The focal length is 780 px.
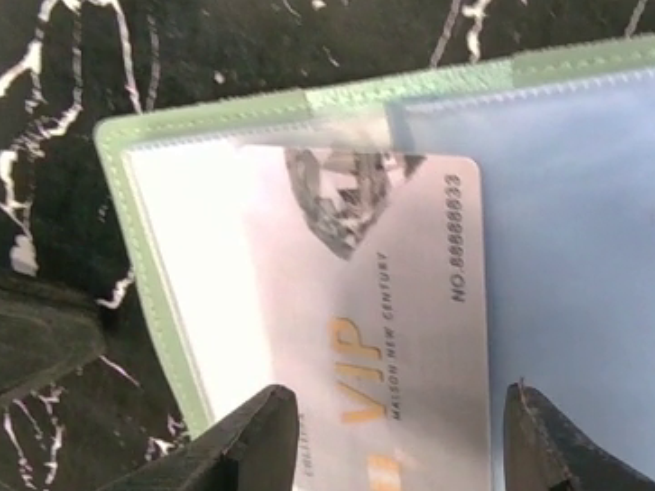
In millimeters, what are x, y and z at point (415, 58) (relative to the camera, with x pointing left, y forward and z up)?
(-18, 154, 36)

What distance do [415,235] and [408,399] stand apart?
1.47 inches

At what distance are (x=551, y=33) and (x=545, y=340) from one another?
0.057 metres

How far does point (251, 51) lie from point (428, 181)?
5.0 centimetres

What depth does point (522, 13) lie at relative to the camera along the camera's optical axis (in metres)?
0.141

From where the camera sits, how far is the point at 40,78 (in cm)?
20.2

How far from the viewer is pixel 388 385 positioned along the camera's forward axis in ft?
0.546

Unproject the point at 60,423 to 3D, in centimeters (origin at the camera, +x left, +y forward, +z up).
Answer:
(7.9, 24.5, -5.4)

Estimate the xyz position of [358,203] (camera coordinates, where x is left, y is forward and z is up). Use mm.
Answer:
(-7, 156, 8)

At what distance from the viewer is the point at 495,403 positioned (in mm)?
156

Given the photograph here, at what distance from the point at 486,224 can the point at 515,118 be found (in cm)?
2.0

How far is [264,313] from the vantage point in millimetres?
178

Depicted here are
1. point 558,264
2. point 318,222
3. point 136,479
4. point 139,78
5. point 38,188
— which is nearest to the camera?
point 136,479

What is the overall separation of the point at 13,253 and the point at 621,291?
166 mm

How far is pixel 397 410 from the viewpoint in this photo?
16.7cm

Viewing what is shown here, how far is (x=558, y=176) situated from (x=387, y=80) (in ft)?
0.133

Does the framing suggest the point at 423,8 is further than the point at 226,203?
No

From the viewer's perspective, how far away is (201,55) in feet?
0.583

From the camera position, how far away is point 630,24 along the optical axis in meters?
0.133

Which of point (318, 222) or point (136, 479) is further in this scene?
point (318, 222)

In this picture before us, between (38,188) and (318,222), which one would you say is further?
(38,188)

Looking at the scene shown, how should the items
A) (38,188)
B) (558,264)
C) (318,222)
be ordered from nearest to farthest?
1. (558,264)
2. (318,222)
3. (38,188)

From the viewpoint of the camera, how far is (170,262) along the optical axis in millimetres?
188
